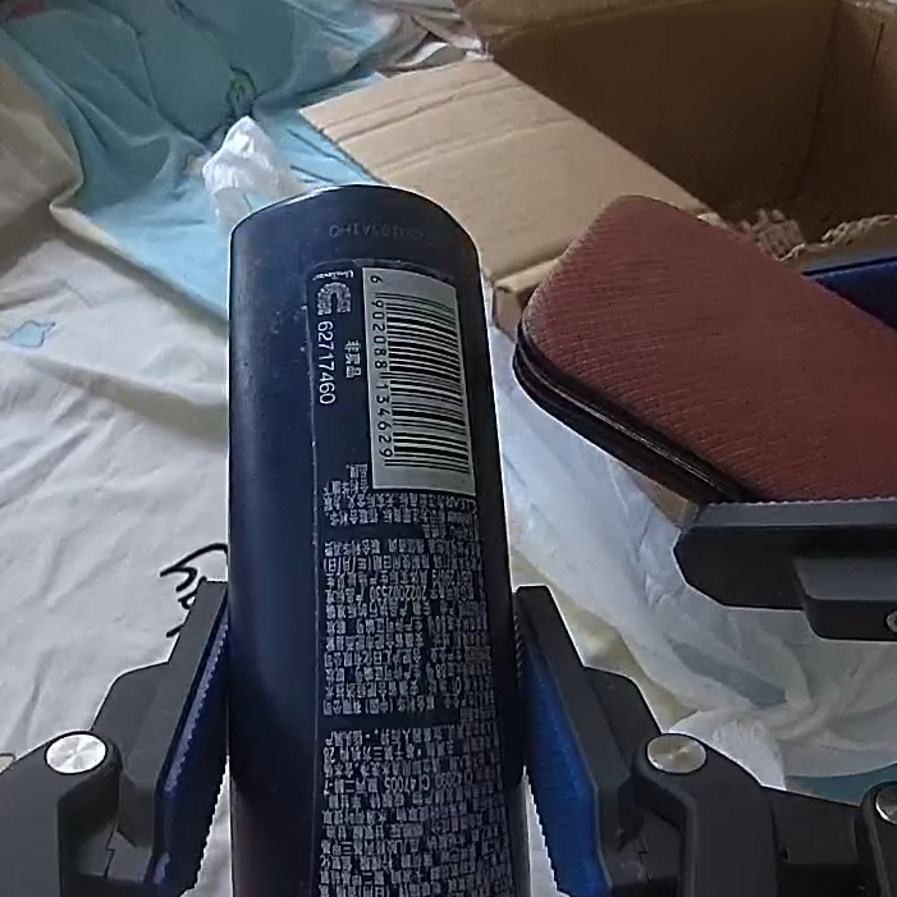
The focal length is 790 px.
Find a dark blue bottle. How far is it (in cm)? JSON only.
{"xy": [376, 746], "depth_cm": 8.6}
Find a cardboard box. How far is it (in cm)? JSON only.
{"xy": [674, 30], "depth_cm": 32.4}
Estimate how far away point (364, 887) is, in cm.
8.0
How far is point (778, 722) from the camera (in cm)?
23.4
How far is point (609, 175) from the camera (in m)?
0.216
